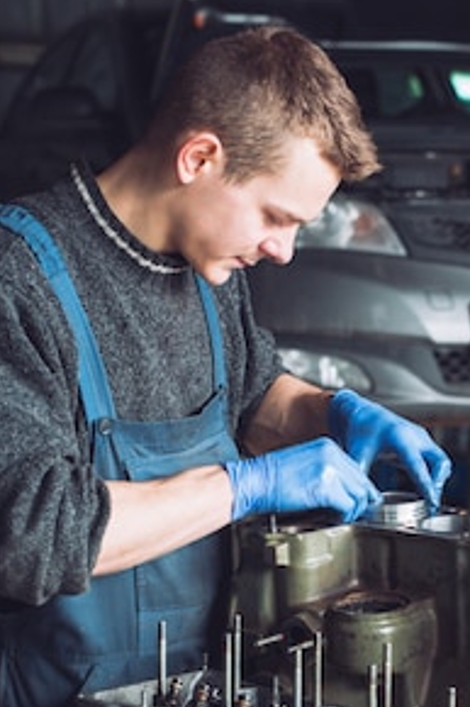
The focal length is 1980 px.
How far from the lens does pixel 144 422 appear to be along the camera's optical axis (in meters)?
2.30

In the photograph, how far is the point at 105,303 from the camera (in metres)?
2.29

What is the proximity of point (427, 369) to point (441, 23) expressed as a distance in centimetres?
152

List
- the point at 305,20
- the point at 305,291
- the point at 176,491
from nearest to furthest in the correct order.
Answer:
the point at 176,491
the point at 305,291
the point at 305,20

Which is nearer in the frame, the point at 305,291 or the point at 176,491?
the point at 176,491

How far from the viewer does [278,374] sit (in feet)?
8.87

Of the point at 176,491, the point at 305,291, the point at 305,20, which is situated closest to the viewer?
the point at 176,491

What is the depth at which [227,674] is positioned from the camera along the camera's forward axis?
82.4 inches

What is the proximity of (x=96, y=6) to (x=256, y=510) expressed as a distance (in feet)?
21.8

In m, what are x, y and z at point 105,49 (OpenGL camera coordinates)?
(-0.40, 0.95, -6.32)

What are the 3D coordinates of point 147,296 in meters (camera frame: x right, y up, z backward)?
(-0.10, 0.07, -2.34)

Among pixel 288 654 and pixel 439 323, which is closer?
pixel 288 654

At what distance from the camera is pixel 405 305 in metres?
4.95

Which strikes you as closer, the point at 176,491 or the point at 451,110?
the point at 176,491

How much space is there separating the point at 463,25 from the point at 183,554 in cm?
403

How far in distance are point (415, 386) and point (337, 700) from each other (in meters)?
2.80

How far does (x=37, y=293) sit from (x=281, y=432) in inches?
23.9

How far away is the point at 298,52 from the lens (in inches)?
86.8

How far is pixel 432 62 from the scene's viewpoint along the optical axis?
235 inches

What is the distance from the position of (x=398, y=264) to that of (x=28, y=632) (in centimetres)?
289

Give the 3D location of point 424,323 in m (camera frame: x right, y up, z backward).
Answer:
(0.48, 0.08, -4.96)

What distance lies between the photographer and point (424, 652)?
7.18 ft

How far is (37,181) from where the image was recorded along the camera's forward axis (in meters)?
6.39
